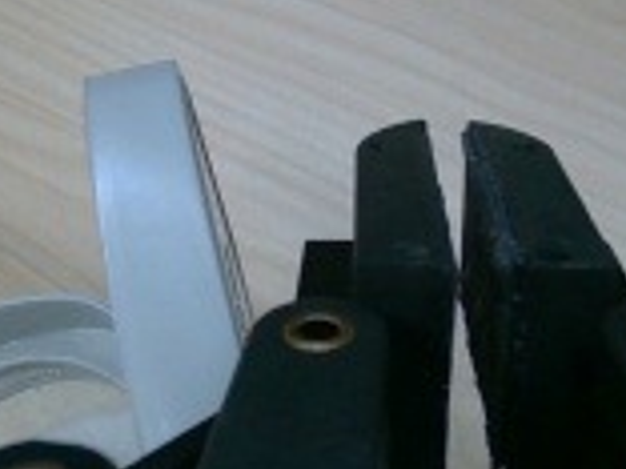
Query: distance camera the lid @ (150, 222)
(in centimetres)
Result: Approx. 9.7 centimetres.
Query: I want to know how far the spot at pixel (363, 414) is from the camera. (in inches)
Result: Approx. 2.5 inches.
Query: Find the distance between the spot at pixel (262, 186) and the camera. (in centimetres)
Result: Approx. 30.2 centimetres.
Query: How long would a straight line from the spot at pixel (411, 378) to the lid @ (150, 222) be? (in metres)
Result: Approx. 0.034 metres.
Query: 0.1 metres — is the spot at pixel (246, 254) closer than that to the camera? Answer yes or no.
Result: No.
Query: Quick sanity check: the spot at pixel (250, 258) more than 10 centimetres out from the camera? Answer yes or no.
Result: Yes.
